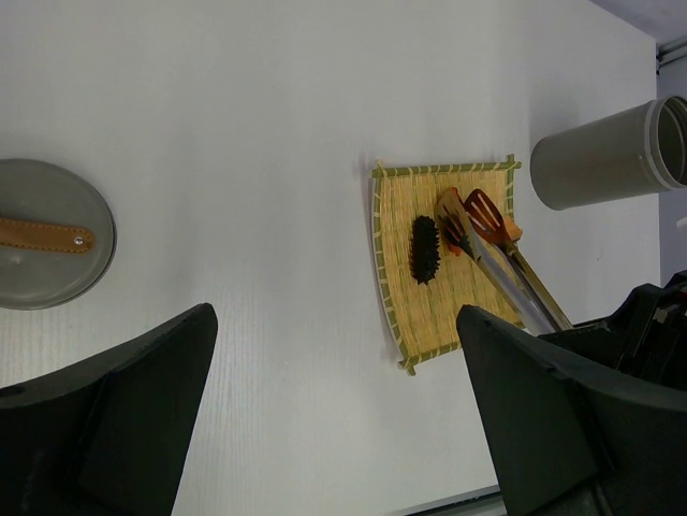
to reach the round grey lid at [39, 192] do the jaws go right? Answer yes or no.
no
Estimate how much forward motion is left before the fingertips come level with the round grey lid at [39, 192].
15 cm
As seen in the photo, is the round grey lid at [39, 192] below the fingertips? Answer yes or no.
no
